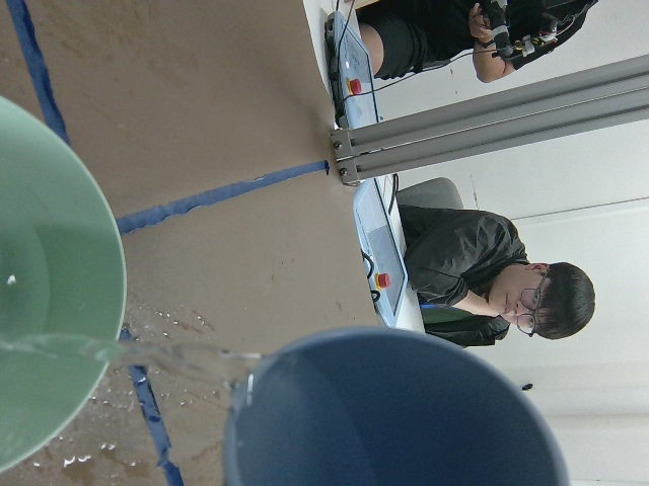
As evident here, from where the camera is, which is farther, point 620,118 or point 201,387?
point 620,118

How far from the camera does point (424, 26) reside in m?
1.403

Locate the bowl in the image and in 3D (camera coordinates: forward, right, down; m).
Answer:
[52,305], at (0.192, -0.112, 0.026)

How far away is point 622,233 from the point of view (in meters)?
2.234

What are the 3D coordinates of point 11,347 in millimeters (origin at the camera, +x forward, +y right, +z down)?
(182, -123, 42)

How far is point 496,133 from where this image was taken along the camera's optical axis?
1.633 feet

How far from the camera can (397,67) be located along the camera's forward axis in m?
1.410

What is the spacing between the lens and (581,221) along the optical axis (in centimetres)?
227.8

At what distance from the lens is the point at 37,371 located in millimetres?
177

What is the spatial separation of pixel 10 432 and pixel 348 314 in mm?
412

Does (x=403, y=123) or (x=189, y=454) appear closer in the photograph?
(x=189, y=454)

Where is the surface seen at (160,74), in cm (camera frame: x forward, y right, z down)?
(30.4, -10.7, -10.9)

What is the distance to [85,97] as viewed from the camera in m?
0.245

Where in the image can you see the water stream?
(173, 356)

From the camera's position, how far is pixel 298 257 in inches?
17.61

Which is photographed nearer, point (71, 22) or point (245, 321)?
point (71, 22)

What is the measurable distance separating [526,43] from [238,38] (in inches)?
41.38

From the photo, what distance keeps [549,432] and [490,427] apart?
1.8cm

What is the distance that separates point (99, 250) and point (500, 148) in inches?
16.90
